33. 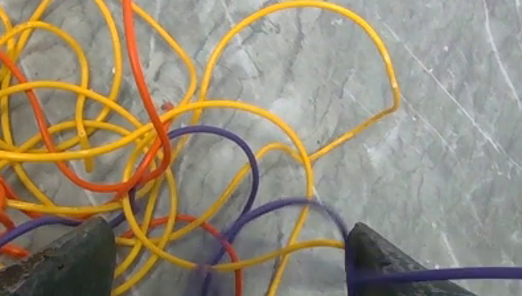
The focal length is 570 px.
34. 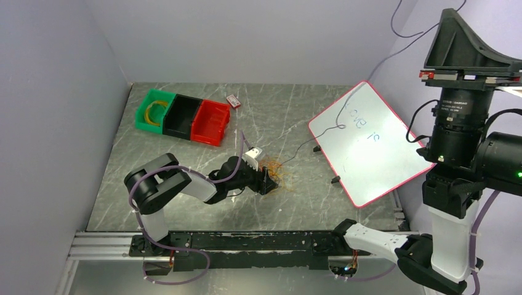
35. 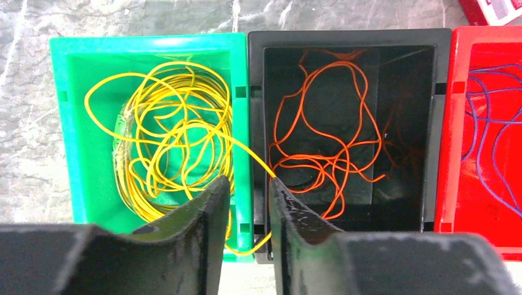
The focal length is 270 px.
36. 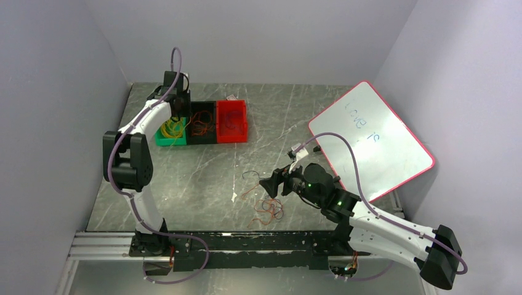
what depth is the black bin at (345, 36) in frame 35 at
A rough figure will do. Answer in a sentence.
The black bin at (345, 36) in frame 35 has a depth from the camera of 6 inches.
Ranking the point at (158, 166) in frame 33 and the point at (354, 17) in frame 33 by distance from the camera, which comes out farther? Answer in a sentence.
Comparing the point at (354, 17) in frame 33 and the point at (158, 166) in frame 33, the more distant object is the point at (354, 17) in frame 33.
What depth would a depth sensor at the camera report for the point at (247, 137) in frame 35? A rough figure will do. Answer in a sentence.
The estimated depth of the point at (247, 137) in frame 35 from the camera is 7 inches.
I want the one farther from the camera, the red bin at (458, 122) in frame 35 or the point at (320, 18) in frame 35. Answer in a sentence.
Between the red bin at (458, 122) in frame 35 and the point at (320, 18) in frame 35, the object deeper in the scene is the point at (320, 18) in frame 35.
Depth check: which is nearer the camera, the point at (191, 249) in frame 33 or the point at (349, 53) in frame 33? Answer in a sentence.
Of the point at (191, 249) in frame 33 and the point at (349, 53) in frame 33, the lower depth value goes to the point at (191, 249) in frame 33.
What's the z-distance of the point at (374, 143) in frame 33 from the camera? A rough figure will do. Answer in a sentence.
The camera is separated from the point at (374, 143) in frame 33 by 9 inches.
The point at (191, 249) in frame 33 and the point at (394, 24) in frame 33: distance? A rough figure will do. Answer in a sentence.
The 3D distance between the point at (191, 249) in frame 33 and the point at (394, 24) in frame 33 comes to 6 inches.
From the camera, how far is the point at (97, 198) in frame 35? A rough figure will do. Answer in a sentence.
The estimated depth of the point at (97, 198) in frame 35 from the camera is 7 inches.
